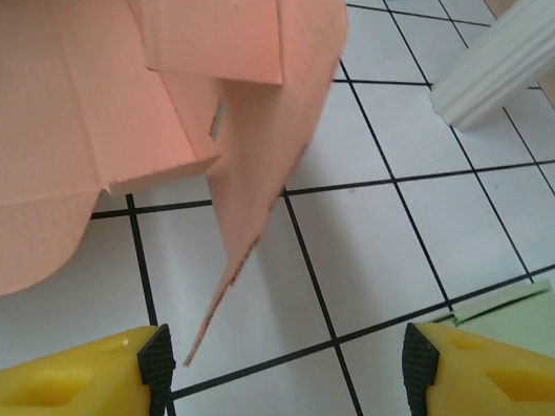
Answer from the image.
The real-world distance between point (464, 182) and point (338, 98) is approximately 5.3in.
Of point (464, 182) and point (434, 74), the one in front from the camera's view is point (464, 182).
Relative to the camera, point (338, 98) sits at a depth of 13.6in.
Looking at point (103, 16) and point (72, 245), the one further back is point (103, 16).
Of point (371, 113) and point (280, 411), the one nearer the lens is point (280, 411).
